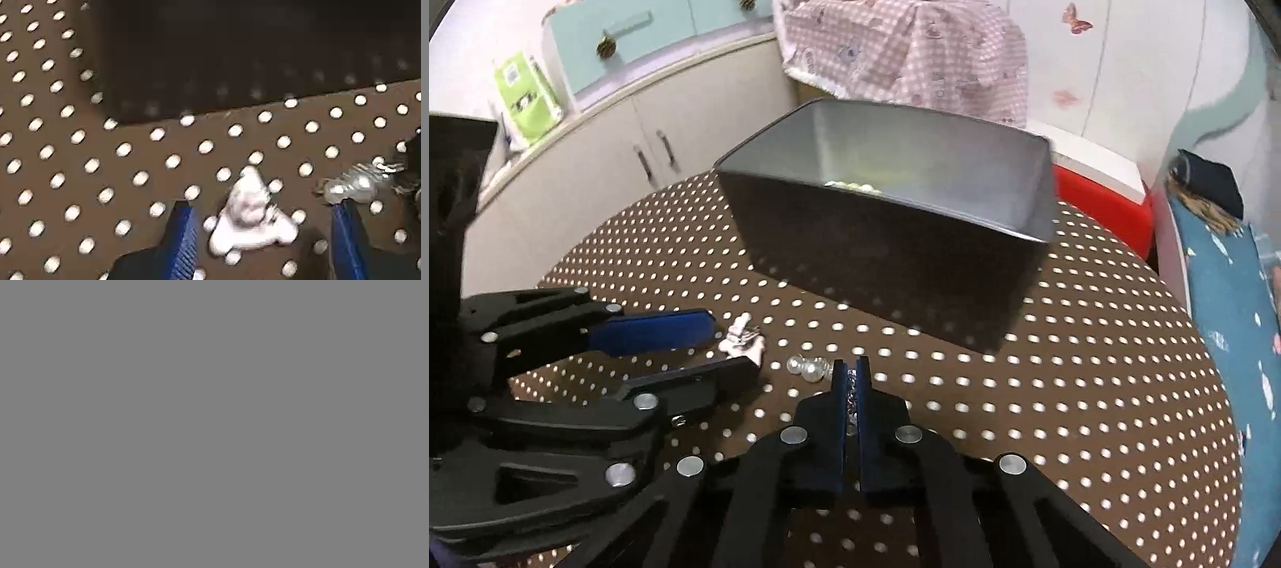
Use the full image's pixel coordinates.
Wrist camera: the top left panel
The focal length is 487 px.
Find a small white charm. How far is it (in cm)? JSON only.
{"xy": [251, 217], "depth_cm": 13.2}
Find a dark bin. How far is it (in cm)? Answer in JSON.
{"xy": [290, 7], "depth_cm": 13.6}
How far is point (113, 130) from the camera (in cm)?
15.3
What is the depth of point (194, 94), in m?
0.153
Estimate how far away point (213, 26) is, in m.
0.132
